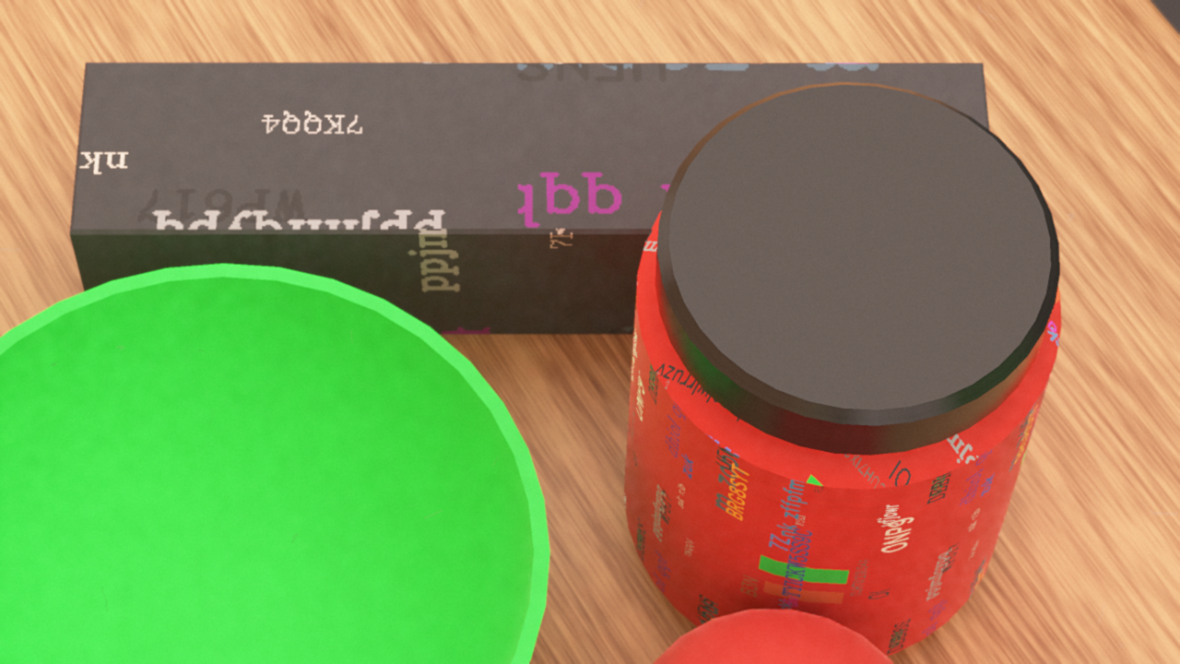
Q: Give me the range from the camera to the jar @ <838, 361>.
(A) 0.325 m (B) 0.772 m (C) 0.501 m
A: C
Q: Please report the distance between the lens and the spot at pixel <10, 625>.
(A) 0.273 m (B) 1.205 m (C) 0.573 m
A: C
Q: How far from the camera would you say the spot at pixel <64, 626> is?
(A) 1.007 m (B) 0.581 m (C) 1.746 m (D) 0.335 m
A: B
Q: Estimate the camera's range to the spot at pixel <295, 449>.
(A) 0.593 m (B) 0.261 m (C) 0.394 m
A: A
